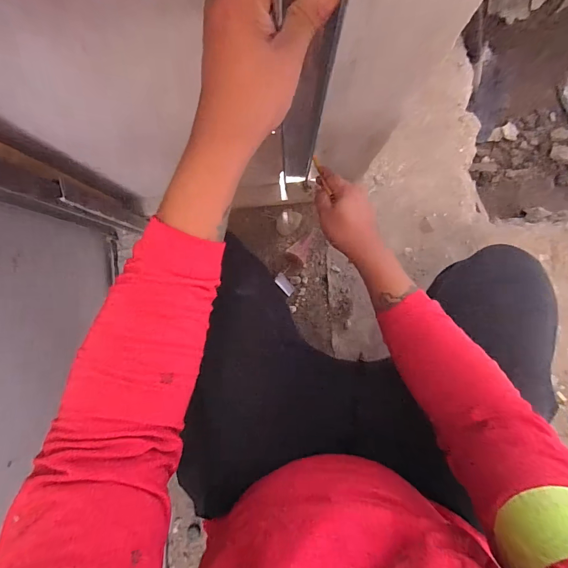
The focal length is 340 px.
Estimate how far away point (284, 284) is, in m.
0.777
